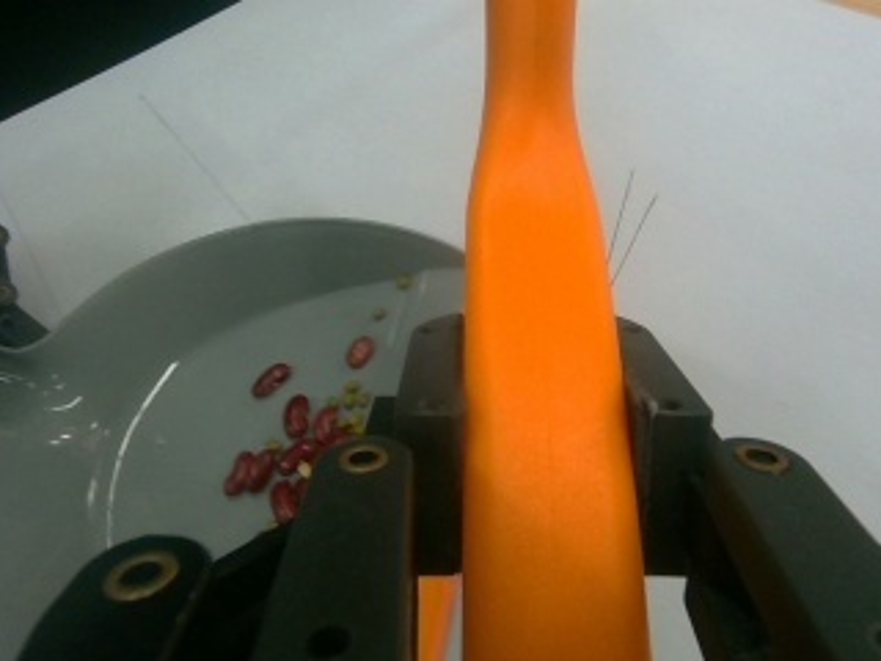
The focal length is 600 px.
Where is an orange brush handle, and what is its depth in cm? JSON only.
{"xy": [552, 585], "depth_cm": 7.1}
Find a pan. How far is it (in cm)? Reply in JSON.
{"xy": [119, 414], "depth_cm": 22.1}
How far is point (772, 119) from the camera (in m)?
0.265
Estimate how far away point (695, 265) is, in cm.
22.8
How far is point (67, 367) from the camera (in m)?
0.209
